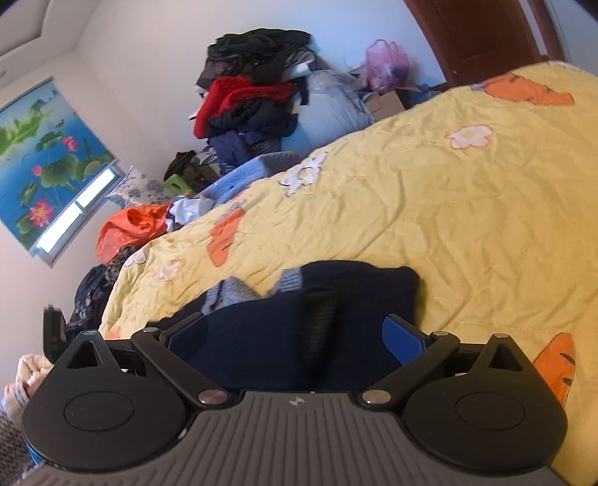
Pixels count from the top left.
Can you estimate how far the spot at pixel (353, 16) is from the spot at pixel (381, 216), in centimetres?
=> 191.1 centimetres
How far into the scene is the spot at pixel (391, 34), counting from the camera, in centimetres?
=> 138.9 centimetres
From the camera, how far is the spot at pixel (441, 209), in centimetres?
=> 23.6 centimetres
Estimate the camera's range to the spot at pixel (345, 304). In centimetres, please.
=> 22.3 centimetres
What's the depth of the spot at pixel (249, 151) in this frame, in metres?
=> 1.425 metres
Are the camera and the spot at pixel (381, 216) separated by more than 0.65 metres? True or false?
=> false
